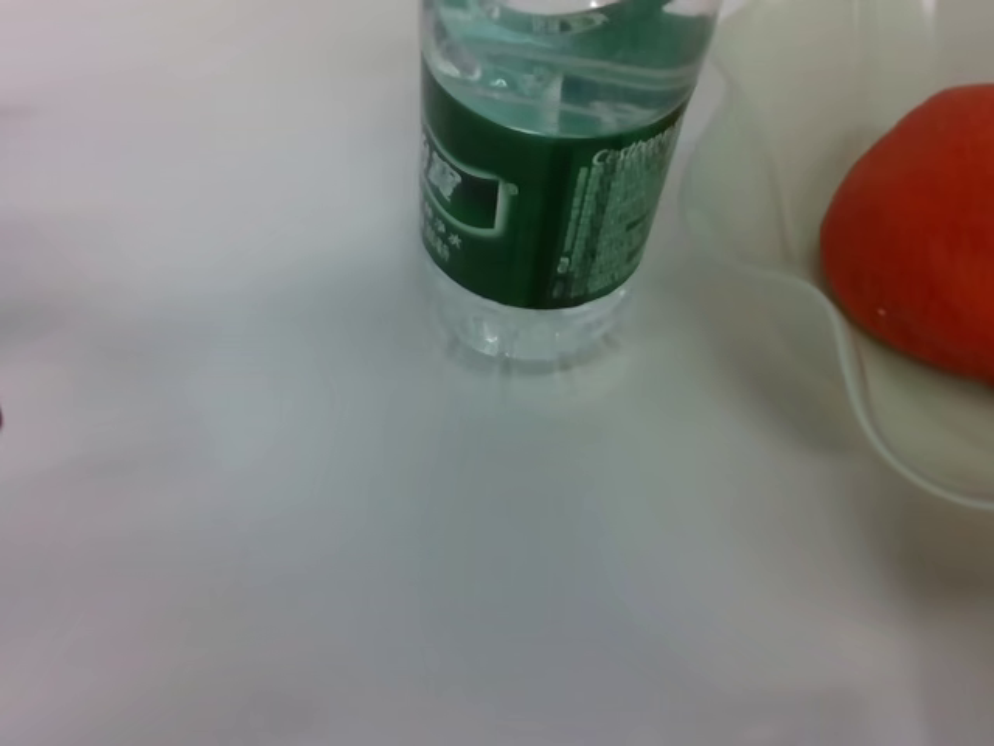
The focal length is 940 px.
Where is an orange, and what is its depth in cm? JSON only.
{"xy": [917, 233], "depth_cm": 22.8}
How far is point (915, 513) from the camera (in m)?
0.238
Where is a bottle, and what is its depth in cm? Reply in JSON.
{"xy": [542, 187], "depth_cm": 19.5}
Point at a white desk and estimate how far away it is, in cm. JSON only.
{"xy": [312, 561], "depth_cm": 21.6}
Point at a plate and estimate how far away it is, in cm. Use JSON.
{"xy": [870, 421], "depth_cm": 24.8}
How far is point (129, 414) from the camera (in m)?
0.234
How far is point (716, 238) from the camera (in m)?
0.279
